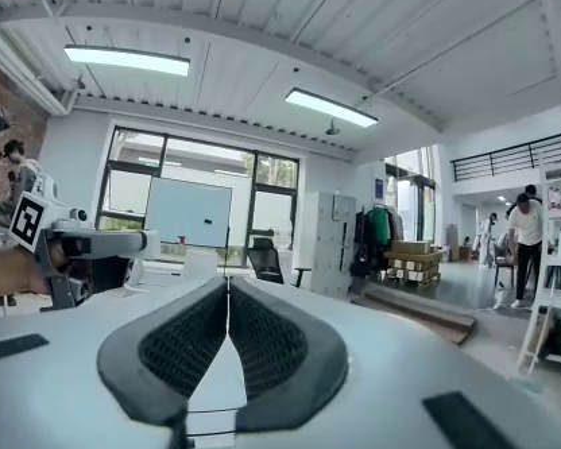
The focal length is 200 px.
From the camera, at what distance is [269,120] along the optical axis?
306.1 centimetres

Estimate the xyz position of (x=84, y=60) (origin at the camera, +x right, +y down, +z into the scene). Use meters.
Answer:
(-1.656, -1.385, 0.866)

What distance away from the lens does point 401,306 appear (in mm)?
3057

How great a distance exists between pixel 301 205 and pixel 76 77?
426.8cm

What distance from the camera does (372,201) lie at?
187.43 inches

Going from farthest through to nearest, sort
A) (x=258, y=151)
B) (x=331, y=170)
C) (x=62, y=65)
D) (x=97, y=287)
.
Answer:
1. (x=331, y=170)
2. (x=258, y=151)
3. (x=62, y=65)
4. (x=97, y=287)

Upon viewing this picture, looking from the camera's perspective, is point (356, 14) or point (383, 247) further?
point (383, 247)

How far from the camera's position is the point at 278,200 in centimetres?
392.9

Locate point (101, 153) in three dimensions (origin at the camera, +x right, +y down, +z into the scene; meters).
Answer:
(-2.720, -1.003, 2.239)

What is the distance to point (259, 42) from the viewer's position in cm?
127.1

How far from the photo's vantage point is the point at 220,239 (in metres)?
2.897

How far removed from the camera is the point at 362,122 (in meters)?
2.239

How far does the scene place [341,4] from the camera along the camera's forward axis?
101.2cm

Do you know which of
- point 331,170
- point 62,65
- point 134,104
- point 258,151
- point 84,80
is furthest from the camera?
point 331,170

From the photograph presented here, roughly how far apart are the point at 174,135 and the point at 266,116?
161.3 centimetres

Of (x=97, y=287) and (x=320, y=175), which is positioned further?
(x=320, y=175)

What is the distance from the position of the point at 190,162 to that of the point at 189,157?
9.9 centimetres

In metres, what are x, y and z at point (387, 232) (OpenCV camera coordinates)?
(2.169, 0.217, 4.188)

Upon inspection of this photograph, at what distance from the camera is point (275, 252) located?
2997mm

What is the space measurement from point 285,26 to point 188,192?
7.545 feet

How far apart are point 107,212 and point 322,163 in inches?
160.84

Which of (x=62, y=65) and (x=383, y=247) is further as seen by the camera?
(x=383, y=247)

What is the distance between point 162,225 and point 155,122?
5.738 feet
